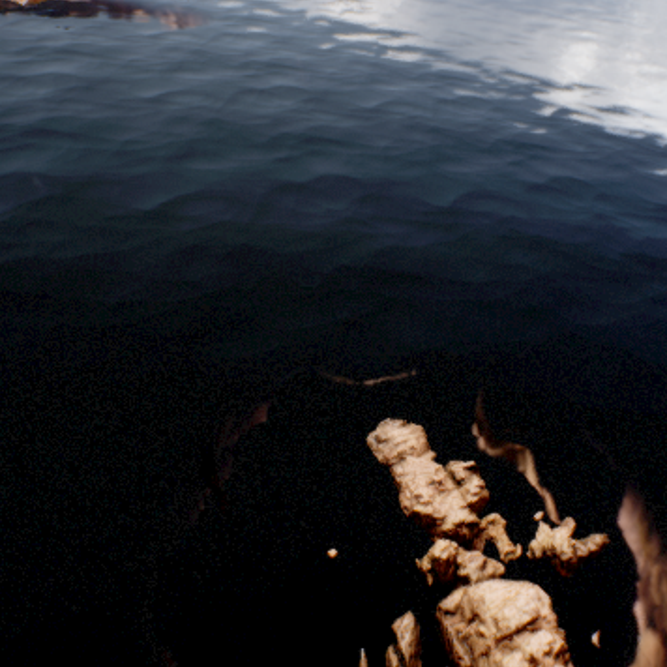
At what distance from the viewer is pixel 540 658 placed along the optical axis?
53.9ft

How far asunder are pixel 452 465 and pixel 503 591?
6.27 metres

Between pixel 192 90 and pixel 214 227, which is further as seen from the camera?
pixel 192 90

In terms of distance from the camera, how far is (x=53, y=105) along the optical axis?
48.7m

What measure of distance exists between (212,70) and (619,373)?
49.7 meters

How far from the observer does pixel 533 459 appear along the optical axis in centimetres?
2489

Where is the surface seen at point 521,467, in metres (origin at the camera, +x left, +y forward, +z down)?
(-7.85, 24.51, 5.50)

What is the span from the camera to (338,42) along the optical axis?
75251 millimetres

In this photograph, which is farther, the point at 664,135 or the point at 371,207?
the point at 664,135

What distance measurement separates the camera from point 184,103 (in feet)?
171

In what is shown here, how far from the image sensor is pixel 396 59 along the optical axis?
72.3 m

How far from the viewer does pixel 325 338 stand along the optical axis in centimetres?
2982

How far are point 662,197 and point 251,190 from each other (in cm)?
3411

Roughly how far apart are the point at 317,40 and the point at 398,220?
151 feet

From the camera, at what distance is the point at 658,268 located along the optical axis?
126ft

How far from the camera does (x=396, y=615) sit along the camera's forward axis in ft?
63.9

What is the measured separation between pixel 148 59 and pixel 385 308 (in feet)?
145

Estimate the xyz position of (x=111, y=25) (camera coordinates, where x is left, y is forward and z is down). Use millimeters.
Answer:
(24697, 68507, -34757)

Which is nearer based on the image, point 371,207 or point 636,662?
point 636,662

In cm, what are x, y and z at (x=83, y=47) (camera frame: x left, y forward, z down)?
(2460, 6094, -2851)

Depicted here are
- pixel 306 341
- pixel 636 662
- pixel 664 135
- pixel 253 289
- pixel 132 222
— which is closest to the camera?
pixel 636 662

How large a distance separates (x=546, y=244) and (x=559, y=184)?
11233 millimetres

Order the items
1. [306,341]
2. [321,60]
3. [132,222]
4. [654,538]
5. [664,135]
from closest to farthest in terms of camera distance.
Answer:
[654,538] < [306,341] < [132,222] < [664,135] < [321,60]
